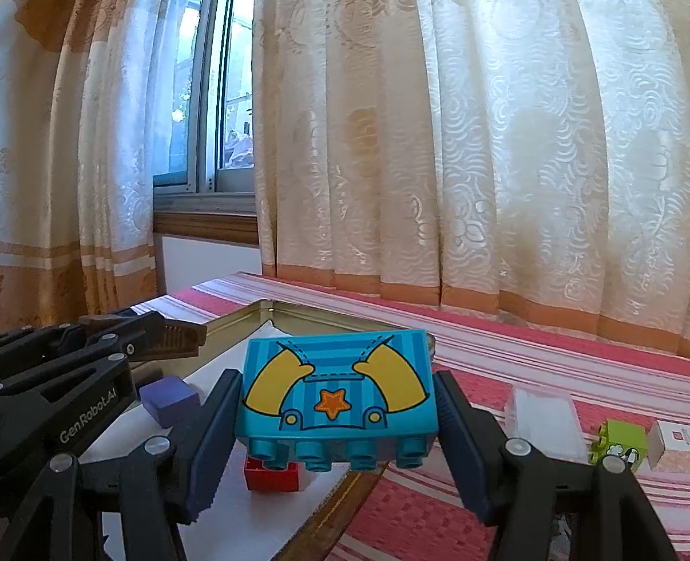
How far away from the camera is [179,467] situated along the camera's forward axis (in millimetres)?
67

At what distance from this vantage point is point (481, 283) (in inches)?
18.43

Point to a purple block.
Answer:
(169, 397)

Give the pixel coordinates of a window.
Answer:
[217, 62]

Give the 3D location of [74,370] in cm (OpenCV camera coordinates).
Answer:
(-9.7, 3.2, 9.6)

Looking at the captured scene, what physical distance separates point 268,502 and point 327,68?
54.6 cm

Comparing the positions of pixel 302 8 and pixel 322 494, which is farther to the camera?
pixel 302 8

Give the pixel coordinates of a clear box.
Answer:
[543,414]

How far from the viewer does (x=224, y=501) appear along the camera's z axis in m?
0.17

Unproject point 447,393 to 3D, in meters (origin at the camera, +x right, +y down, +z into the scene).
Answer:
(0.032, 0.034, 0.101)

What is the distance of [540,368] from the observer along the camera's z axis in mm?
344

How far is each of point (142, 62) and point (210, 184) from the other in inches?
16.04

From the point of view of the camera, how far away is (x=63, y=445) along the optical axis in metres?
0.07

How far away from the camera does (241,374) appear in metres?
0.11

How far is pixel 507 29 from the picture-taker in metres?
0.38

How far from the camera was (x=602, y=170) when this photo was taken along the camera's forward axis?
1.116 feet

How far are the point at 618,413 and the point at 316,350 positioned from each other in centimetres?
32.5

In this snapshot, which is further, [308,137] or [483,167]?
[308,137]

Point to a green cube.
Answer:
(618, 443)

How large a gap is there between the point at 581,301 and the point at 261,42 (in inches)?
26.25

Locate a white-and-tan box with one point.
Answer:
[683,446]

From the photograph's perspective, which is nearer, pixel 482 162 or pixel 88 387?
pixel 88 387

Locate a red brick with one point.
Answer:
[274, 474]
